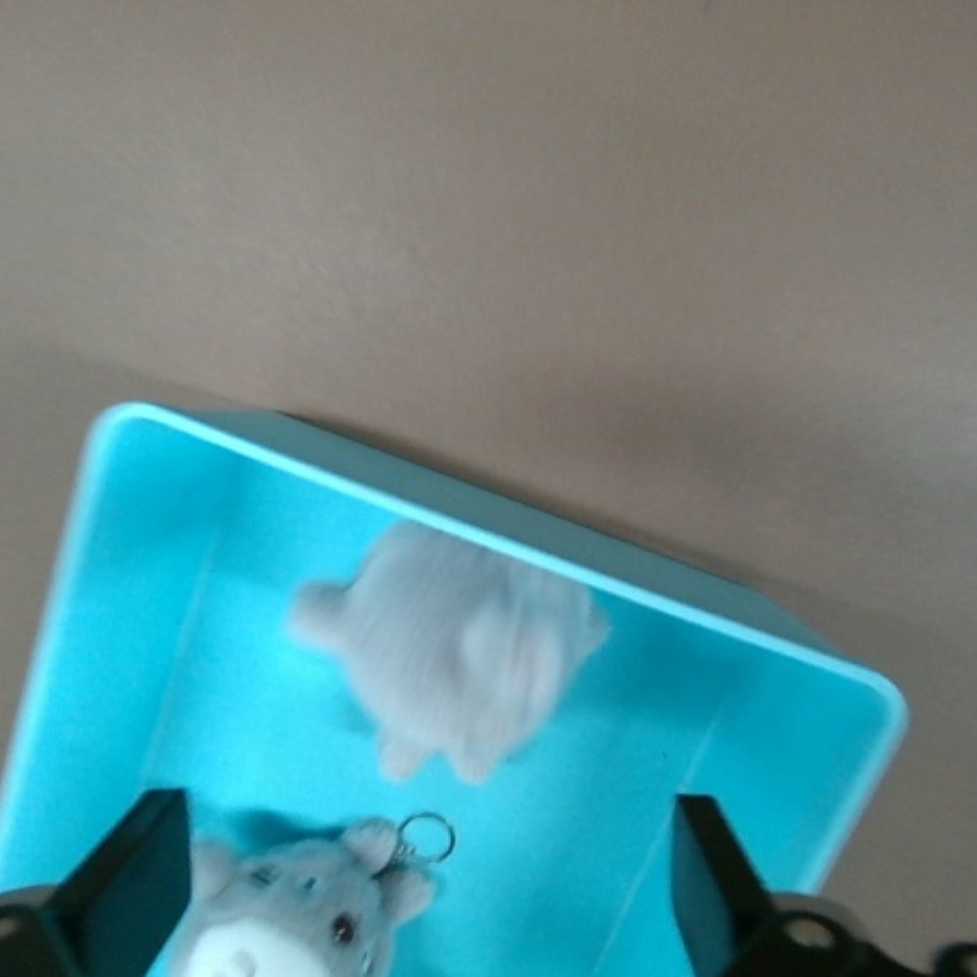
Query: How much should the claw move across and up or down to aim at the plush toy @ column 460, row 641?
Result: Right: 3 mm, up: 16 mm
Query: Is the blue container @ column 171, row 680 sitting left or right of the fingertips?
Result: Left
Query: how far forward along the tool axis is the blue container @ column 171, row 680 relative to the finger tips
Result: 189 mm
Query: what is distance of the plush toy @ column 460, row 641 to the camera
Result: 270 mm
